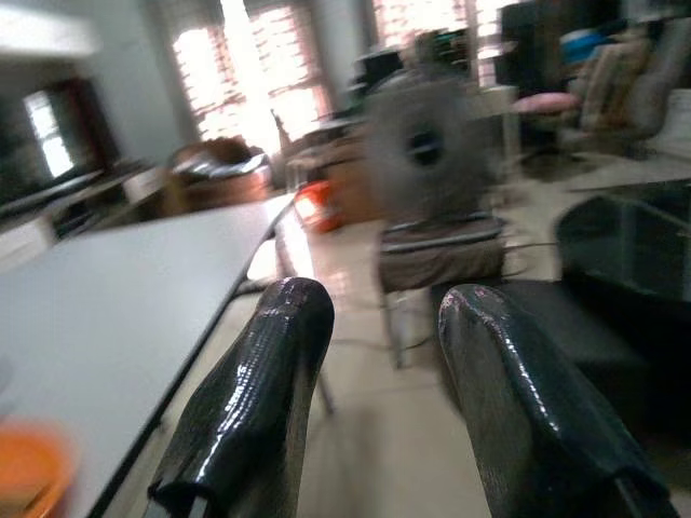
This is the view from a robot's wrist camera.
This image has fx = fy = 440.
Which is closest to the camera between pixel (478, 291) and pixel (590, 289)? Pixel (478, 291)
Tell me how far into the scene pixel (133, 418) sits, measured from the camera. (Unit: metres) 0.454m
Estimate how far from the lens pixel (628, 256) is. (Unit: metres) 0.990m
closest to cam between pixel (149, 236) and pixel (188, 373)? Pixel (188, 373)
At what distance from the camera does pixel (34, 277) appear, in metres? 0.990m
If you stretched a string from pixel (149, 236) straight to pixel (34, 277), how long would it be, in metres? 0.257m
